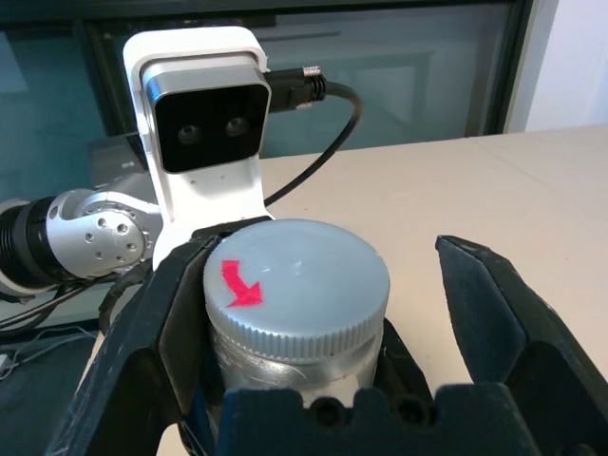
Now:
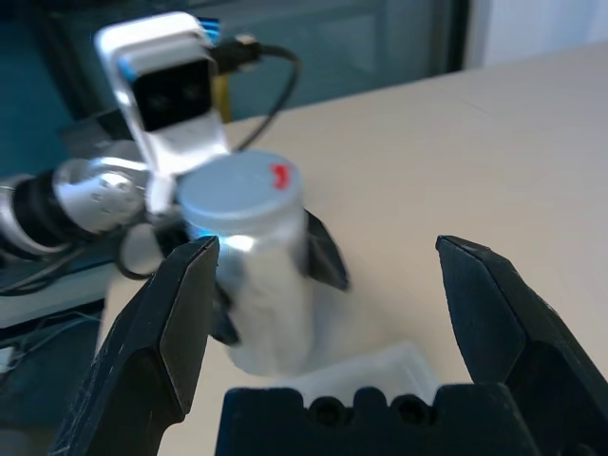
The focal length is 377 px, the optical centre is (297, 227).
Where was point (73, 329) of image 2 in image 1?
[71, 344]
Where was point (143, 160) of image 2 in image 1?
[156, 201]
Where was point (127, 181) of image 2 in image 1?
[131, 224]
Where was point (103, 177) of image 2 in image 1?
[103, 215]
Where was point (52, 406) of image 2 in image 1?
[32, 426]
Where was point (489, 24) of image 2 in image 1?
[534, 89]
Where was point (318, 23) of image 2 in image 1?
[361, 70]
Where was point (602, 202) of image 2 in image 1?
out of view
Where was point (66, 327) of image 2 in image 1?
[64, 341]
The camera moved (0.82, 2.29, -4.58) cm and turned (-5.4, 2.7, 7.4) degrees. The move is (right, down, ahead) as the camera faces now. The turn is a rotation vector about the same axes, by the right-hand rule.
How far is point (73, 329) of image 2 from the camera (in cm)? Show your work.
Match in image 1: (71, 344)
Lens distortion: small
Without the rotation = (71, 344) rotated by (5.4, -2.7, -7.4) degrees = (68, 338)
Disparity in y = 338 - 329 = 9 px, too small to triangulate
Depth by eye ≈ 141.9 cm
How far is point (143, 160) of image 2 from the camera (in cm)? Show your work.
Match in image 1: (156, 201)
Lens distortion: small
Without the rotation = (156, 201) rotated by (5.4, -2.7, -7.4) degrees = (129, 184)
Disparity in y = 184 - 160 = 24 px
Pixels from centre = 184 - 227 = -43 px
Depth = (focal length × move down - pixels from centre × move ahead) / disparity = (377 × 2.29 - (-43) × (-4.58)) / 24 = (863.33 - 196.94) / 24 = 666.39 / 24 = 27.8 cm
